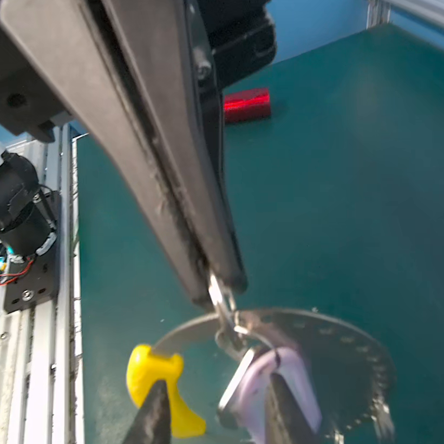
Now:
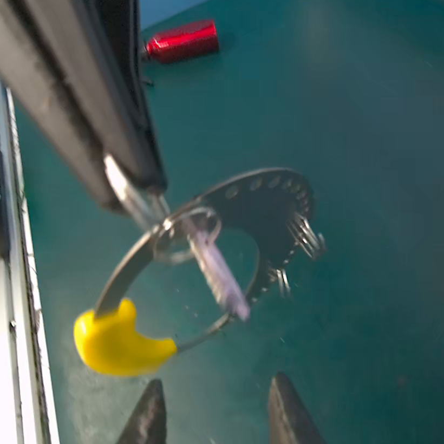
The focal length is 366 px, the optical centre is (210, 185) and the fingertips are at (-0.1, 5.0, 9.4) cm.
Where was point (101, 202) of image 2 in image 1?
[192, 297]
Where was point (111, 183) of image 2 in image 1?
[206, 283]
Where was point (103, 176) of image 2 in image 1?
[198, 274]
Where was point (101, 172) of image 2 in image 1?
[196, 271]
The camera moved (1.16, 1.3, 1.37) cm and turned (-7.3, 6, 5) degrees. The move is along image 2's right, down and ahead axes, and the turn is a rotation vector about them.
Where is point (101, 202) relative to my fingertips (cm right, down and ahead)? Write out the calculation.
Match in image 1: (192, 297)
Lens distortion: small
With the camera's turn undone = (192, 297) rotated by (7.3, -6, -5) degrees = (162, 251)
Shift in x = 162 - 101 = 61 px
Pixels from centre = 162 - 210 = -48 px
Depth = (focal length * move right - pixels from centre * move ahead) / shift = (366 * 1.16 - (-48) * 1.37) / 61 = (424.56 - (-65.76)) / 61 = 490.32 / 61 = 8.0 cm
Right of the camera = (x - centre x) * depth / focal length = (101 - 210) * 8.0 / 366 = -2.4 cm
Down from the camera = (y - centre y) * depth / focal length = (202 - 185) * 8.0 / 366 = 0.4 cm
Offset = (right, down, depth) - fingertips = (-2.4, 0.4, 8.0) - (-0.1, 5.0, 9.4) = (-2.3, -4.6, -1.4) cm
Between the fingers? no
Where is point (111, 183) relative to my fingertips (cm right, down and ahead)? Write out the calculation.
Match in image 1: (206, 283)
Lens distortion: small
With the camera's turn undone = (206, 283) rotated by (7.3, -6, -5) degrees = (174, 236)
Shift in x = 174 - 111 = 63 px
Pixels from centre = 174 - 210 = -36 px
Depth = (focal length * move right - pixels from centre * move ahead) / shift = (366 * 1.16 - (-36) * 1.37) / 63 = (424.56 - (-49.32)) / 63 = 473.88 / 63 = 7.5 cm
Right of the camera = (x - centre x) * depth / focal length = (111 - 210) * 7.5 / 366 = -2.0 cm
Down from the camera = (y - centre y) * depth / focal length = (183 - 185) * 7.5 / 366 = 0.0 cm
Offset = (right, down, depth) - fingertips = (-2.0, 0.0, 7.5) - (-0.1, 5.0, 9.4) = (-1.9, -5.0, -1.9) cm
Between the fingers? no
